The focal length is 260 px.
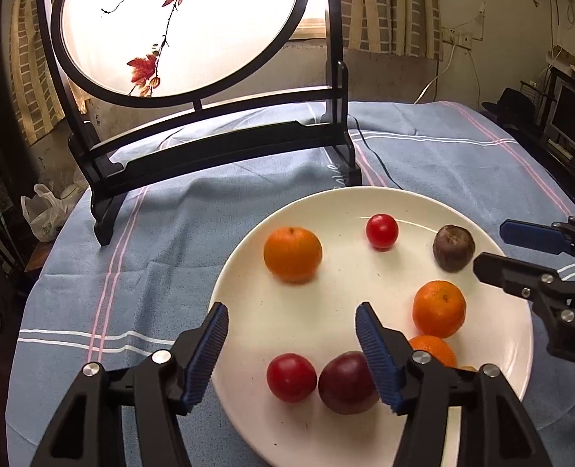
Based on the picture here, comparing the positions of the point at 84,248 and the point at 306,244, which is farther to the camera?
the point at 84,248

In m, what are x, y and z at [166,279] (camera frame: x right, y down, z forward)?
(-0.117, 0.044, 0.223)

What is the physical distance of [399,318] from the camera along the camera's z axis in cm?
17.6

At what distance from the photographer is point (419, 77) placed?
2.660 ft

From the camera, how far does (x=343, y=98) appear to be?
0.894ft

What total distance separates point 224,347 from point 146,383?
0.098 metres

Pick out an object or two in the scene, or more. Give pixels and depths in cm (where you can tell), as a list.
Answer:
- big orange (293, 254): 18.7 cm
- dark plum (347, 382): 11.7 cm
- white plate (328, 460): 10.3 cm
- wrinkled brown passion fruit (454, 248): 18.5 cm
- dark cable (368, 147)

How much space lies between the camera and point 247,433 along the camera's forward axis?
107mm

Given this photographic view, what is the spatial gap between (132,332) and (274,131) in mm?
273

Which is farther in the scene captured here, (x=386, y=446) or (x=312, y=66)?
(x=312, y=66)

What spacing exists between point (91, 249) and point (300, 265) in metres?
0.286

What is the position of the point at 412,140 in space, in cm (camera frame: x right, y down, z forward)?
(21.2, -16.1, 37.7)

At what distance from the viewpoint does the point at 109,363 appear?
163 mm

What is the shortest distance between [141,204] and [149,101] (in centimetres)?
14.3

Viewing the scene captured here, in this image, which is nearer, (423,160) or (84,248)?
(84,248)

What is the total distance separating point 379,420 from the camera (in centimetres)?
12.5

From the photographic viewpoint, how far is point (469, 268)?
190 mm

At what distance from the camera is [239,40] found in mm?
217
